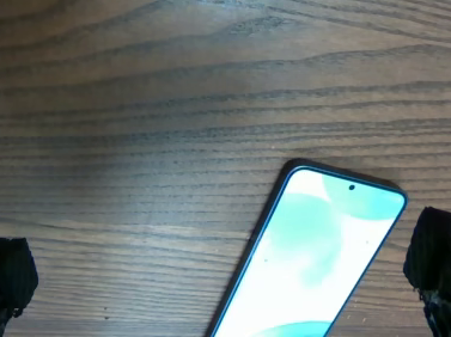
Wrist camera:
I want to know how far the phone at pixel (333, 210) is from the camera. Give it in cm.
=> 21.2
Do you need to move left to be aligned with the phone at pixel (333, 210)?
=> Nope.
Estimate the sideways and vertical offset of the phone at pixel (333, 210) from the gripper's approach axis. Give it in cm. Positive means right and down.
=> 6.9, 6.5
